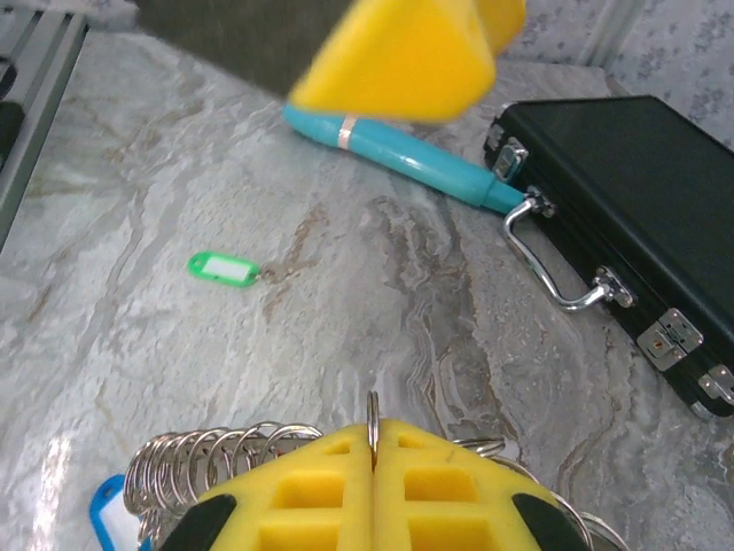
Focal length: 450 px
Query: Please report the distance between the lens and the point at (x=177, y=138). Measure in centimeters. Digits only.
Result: 40.1
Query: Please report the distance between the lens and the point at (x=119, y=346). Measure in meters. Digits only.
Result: 0.262
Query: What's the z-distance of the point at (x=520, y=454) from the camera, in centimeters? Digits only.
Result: 25.8
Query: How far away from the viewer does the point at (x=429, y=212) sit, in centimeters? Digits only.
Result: 38.8
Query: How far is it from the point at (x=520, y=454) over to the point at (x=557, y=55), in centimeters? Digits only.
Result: 67.1
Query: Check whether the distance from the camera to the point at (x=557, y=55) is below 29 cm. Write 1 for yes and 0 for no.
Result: 0
